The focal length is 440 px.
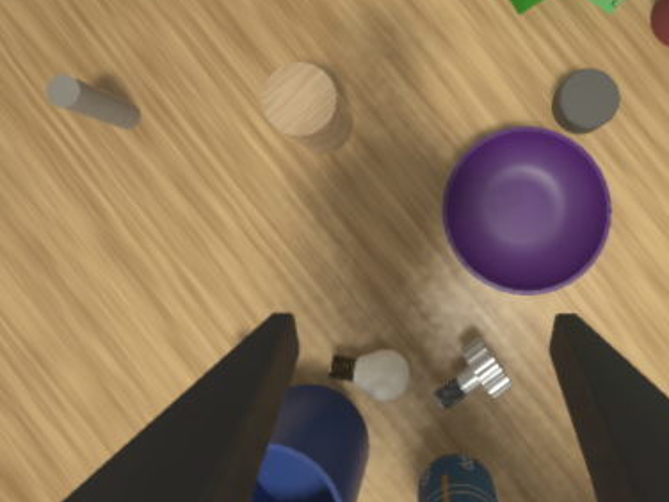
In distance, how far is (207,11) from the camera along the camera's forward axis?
0.333 meters

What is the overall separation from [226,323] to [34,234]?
0.153 meters

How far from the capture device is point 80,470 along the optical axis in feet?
1.199

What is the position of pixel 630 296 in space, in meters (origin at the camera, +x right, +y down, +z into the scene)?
(0.209, 0.033, 0.274)

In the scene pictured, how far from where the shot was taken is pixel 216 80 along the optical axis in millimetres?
334

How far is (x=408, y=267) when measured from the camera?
30.8cm

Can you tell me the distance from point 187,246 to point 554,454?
0.299 meters

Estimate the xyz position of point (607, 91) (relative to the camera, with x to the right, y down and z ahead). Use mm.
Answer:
(181, -106, 252)

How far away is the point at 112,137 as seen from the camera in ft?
1.154

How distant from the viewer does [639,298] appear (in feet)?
0.896

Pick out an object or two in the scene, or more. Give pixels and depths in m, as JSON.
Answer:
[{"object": "bowl", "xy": [527, 210], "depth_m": 0.284}, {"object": "bolt", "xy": [474, 376], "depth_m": 0.276}, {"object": "bulb", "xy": [372, 372], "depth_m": 0.287}, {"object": "cylinder", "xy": [306, 107], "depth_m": 0.261}]

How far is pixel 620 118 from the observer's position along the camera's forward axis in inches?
10.64

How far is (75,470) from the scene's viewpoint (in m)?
0.366
